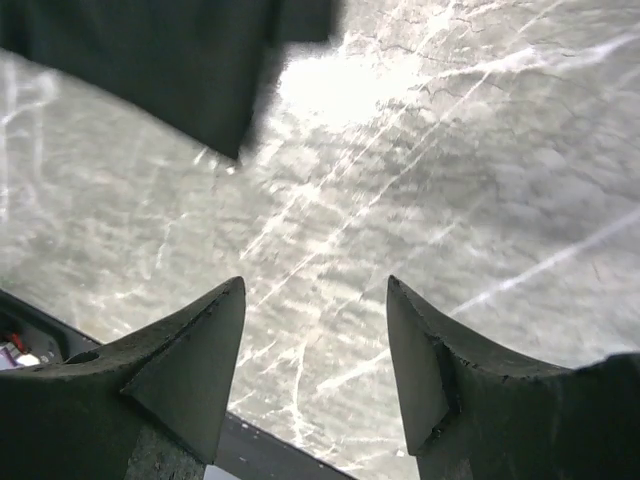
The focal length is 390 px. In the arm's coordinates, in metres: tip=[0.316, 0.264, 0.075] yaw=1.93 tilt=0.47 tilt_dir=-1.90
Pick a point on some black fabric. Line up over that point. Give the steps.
Black fabric: pixel (185, 59)
Where the gripper would land: (362, 213)
Gap right in the picture ≈ -0.085 m
Gap up in the picture ≈ 0.067 m
Picture right, in the arm's axes = (cos(yaw), sin(yaw)) = (cos(1.93), sin(1.93)) = (-0.352, 0.936)
Picture up, in the arm's axes = (-sin(yaw), cos(yaw)) = (-0.936, -0.352)
Move = gap right · picture right + gap up · picture up = -0.085 · (-0.352, 0.936) + 0.067 · (-0.936, -0.352) = (-0.033, -0.103) m
Goal = tip + move = (0.316, 0.264) + (-0.033, -0.103) = (0.283, 0.161) m
Length of the move = √((-0.033)² + (-0.103)²) = 0.108 m
Lined up already (within 0.02 m)? 0.108 ≥ 0.02, so no
